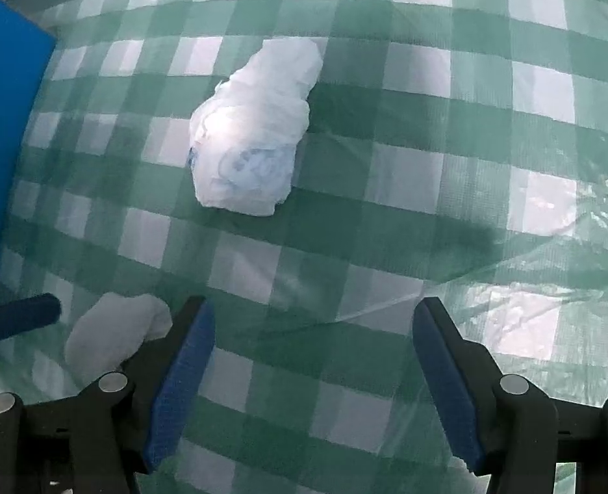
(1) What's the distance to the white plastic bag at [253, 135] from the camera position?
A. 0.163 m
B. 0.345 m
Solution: A
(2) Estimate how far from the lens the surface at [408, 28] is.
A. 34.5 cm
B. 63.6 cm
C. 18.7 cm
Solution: C
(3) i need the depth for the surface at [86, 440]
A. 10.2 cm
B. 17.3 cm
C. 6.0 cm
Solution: C
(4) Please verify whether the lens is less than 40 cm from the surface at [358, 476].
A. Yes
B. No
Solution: A
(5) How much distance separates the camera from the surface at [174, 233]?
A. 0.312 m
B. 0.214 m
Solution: B
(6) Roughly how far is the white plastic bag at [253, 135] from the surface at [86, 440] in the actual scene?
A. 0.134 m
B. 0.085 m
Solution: A
